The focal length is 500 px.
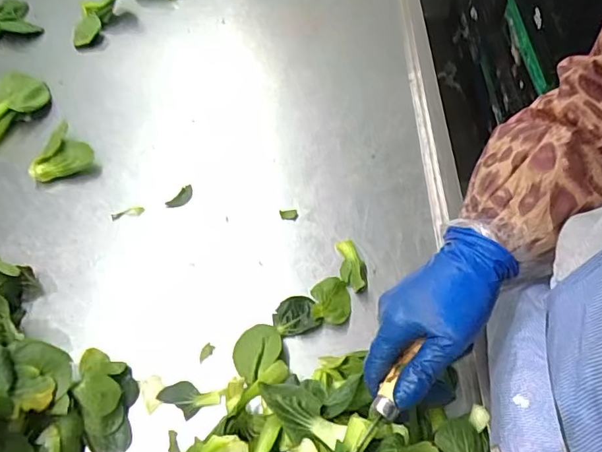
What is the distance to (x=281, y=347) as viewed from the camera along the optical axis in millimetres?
431

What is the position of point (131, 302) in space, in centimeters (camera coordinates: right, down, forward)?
(-15.6, 7.1, 47.0)

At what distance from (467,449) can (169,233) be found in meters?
0.33

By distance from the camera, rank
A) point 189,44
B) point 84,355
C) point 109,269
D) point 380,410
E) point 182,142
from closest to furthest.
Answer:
point 380,410
point 84,355
point 109,269
point 182,142
point 189,44

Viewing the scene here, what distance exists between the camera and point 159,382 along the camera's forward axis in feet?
1.40

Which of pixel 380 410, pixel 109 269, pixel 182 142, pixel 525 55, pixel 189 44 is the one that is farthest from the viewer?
pixel 525 55

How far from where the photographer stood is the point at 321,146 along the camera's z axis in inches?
21.72

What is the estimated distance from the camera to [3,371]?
37.7 cm

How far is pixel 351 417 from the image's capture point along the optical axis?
1.187 feet

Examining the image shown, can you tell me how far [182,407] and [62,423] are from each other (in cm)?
8.7

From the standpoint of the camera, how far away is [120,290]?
1.554 ft

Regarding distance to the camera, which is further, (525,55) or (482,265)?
(525,55)

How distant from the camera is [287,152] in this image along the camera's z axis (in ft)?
1.79

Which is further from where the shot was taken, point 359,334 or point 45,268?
point 45,268

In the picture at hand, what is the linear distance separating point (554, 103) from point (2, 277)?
0.47 metres

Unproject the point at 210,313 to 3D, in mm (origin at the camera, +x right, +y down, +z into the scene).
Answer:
(-83, 81, 465)

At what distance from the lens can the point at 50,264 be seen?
0.49m

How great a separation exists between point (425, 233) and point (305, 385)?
194mm

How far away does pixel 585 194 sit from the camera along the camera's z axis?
320mm

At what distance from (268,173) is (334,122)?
0.10 m

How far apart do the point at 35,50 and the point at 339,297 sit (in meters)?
0.49

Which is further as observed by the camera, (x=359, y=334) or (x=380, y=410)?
(x=359, y=334)

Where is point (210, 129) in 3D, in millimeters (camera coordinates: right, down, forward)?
(-102, -109, 566)
